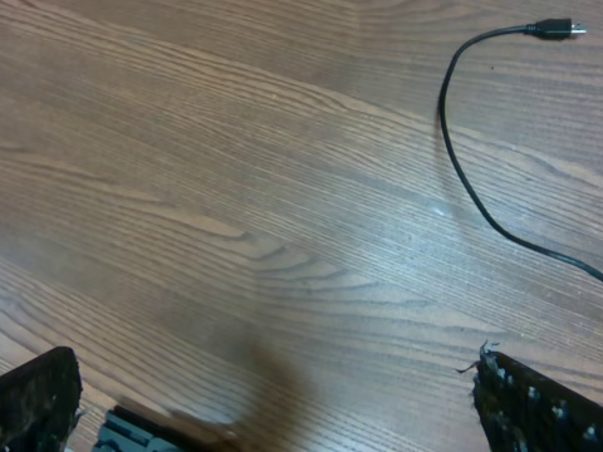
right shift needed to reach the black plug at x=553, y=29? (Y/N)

Y

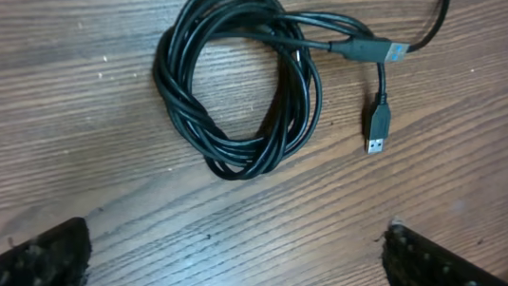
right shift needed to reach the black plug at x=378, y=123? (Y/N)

Y

